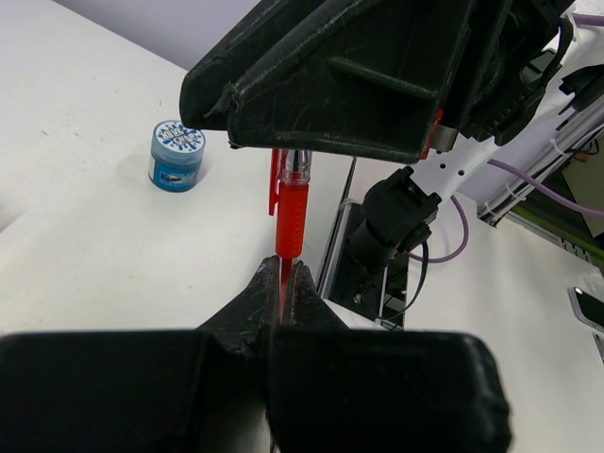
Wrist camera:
### Depth of the spot at [453, 74] from the viewer, in centimetres?
13.6 cm, roughly.

### The spot at [67, 124] closer than 20 cm to the lens?
No.

### what is distance of the spot at [312, 216] to the camera
(Unit: centimetres)
Approximately 56.9 cm.

